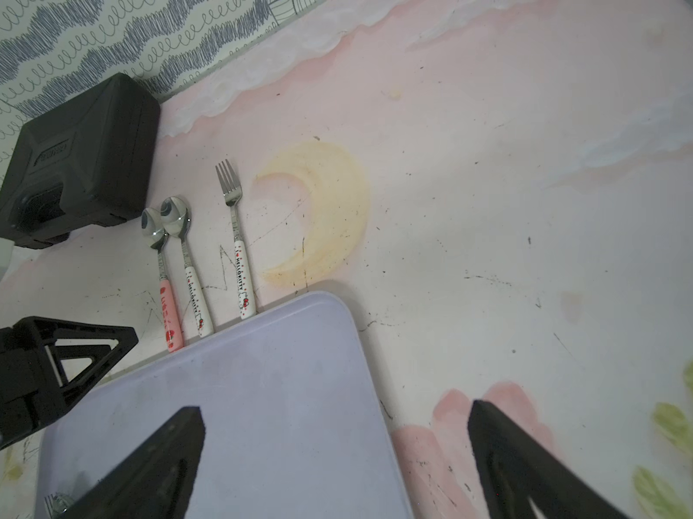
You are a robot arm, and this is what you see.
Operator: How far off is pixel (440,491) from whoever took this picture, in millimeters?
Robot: 201mm
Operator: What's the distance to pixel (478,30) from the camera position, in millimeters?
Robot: 297mm
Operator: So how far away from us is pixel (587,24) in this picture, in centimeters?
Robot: 26.3cm
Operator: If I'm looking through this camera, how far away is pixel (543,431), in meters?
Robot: 0.194m
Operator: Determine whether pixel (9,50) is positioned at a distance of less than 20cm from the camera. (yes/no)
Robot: no
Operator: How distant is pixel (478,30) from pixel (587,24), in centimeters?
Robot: 8.8cm
